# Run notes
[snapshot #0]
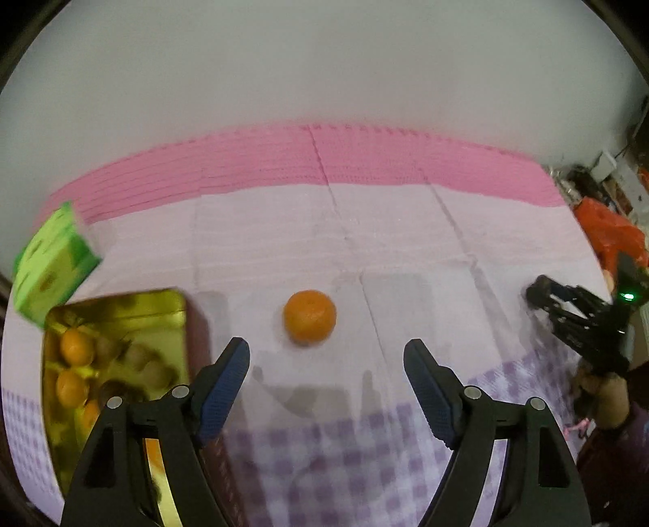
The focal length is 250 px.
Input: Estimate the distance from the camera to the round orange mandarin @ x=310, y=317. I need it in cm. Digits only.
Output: 17.4
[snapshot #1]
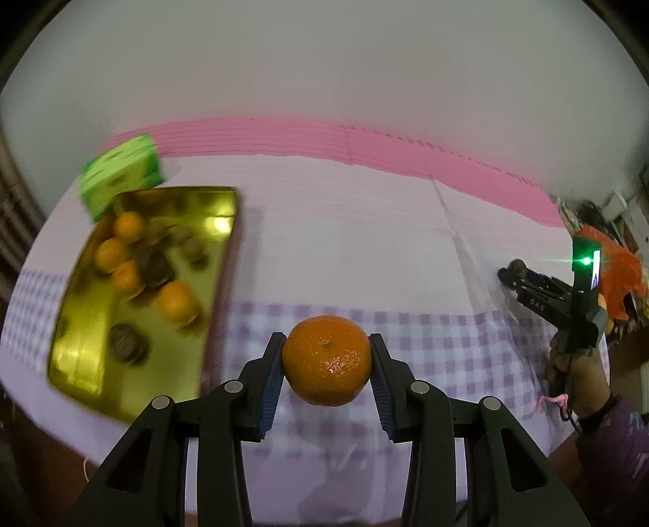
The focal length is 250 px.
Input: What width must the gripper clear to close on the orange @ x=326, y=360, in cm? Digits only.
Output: 3.8
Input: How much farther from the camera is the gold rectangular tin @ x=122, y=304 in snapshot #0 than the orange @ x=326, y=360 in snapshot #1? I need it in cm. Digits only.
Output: 5.6
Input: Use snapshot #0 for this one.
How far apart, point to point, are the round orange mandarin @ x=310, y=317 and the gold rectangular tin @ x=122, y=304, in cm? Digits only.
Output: 15.3
